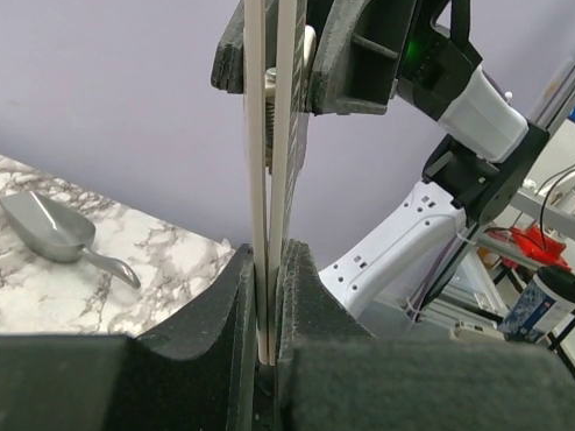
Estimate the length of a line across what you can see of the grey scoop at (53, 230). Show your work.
Real size ≈ 19.4 cm
Opposite edges: (0, 204), (133, 270)
Size in the image = √((133 − 0)² + (270 − 204)²) = 148 px
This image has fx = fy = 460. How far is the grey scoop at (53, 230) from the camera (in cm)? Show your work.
Distance from the camera = focal length × real size / size in the image = 460 × 19.4 / 148 = 60.3 cm
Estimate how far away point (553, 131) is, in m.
0.68
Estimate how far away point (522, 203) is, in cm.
71.7
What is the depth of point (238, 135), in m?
0.75
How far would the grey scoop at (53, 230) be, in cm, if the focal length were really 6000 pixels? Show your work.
Distance from the camera = focal length × real size / size in the image = 6000 × 19.4 / 148 = 786.5 cm
